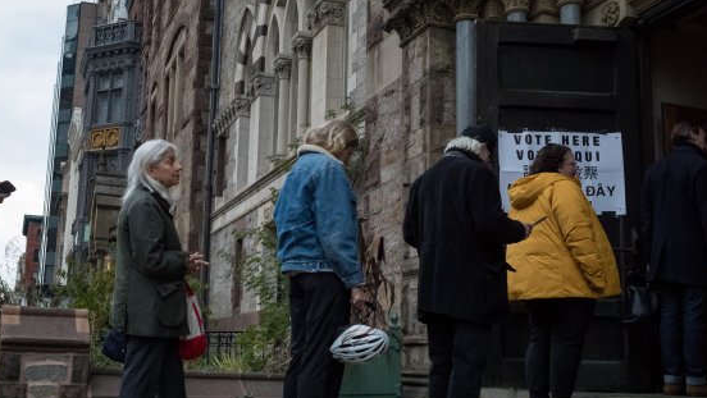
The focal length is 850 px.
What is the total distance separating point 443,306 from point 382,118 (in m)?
4.75

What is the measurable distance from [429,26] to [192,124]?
13.1 m

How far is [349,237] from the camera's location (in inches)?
169

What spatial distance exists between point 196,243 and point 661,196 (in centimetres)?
1442

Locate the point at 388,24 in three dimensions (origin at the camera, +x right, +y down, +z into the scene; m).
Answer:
(0.35, -1.74, 8.55)

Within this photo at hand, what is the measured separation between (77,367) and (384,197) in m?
3.42

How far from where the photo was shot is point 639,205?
715 centimetres

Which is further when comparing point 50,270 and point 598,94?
point 50,270

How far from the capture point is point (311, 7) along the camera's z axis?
14352 mm

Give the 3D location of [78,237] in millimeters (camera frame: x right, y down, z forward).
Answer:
(-14105, 1975, 42629)

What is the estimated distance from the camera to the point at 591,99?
24.2 feet

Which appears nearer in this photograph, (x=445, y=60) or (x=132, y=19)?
(x=445, y=60)

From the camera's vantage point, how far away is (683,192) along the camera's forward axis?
6.32m

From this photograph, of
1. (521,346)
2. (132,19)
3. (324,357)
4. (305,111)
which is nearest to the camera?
(324,357)

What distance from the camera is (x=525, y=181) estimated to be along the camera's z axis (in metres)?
5.67

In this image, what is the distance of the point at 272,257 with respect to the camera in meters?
11.2

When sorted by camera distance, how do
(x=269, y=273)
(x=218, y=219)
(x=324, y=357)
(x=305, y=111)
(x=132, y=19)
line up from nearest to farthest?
(x=324, y=357) → (x=269, y=273) → (x=305, y=111) → (x=218, y=219) → (x=132, y=19)

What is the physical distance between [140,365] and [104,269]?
26.8ft

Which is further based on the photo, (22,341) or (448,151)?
(22,341)

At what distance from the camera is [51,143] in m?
74.7

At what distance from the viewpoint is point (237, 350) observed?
11.3 m

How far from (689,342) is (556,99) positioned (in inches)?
92.2

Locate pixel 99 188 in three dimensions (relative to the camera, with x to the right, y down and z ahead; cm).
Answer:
(-806, -33, 2639)
